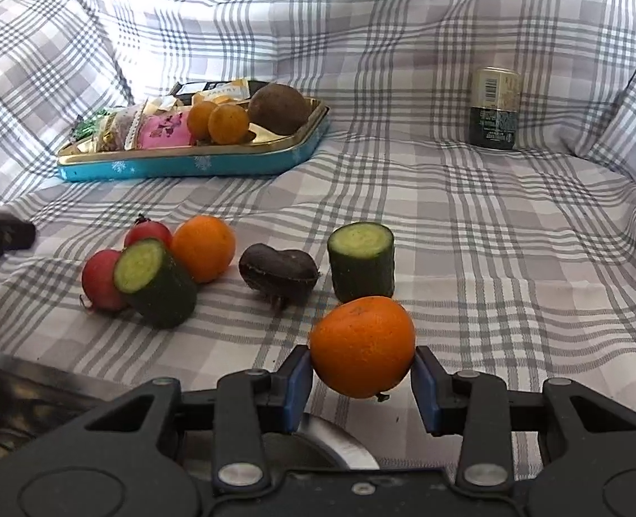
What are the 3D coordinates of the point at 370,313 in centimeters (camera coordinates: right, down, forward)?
(1.6, 1.7, 12.5)

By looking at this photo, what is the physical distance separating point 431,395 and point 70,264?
0.274 m

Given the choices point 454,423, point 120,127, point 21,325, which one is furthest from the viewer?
point 120,127

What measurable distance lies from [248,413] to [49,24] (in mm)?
648

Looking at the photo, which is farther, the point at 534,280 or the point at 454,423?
the point at 534,280

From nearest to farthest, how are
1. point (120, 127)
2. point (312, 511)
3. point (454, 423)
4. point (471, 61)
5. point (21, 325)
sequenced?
point (312, 511) < point (454, 423) < point (21, 325) < point (120, 127) < point (471, 61)

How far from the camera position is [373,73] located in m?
0.490

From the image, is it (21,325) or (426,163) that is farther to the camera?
(426,163)

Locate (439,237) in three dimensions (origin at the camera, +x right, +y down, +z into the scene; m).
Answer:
(0.083, -0.014, 0.282)

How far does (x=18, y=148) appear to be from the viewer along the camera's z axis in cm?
41.4

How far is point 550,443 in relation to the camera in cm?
6.9

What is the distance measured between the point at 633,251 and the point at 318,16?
0.417 m

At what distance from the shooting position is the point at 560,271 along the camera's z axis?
240 millimetres

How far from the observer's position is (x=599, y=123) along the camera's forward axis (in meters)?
0.388

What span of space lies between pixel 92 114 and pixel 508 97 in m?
0.547

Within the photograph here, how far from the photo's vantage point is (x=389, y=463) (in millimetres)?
151

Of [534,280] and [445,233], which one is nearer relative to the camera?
[534,280]

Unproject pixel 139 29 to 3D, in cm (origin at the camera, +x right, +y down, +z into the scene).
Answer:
(-27.3, -33.1, 51.3)

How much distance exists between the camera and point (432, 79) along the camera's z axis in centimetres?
46.7

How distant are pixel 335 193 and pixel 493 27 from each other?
28.7cm

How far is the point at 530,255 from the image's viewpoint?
257mm

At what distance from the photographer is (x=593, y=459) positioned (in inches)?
1.99

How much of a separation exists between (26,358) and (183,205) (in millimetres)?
181
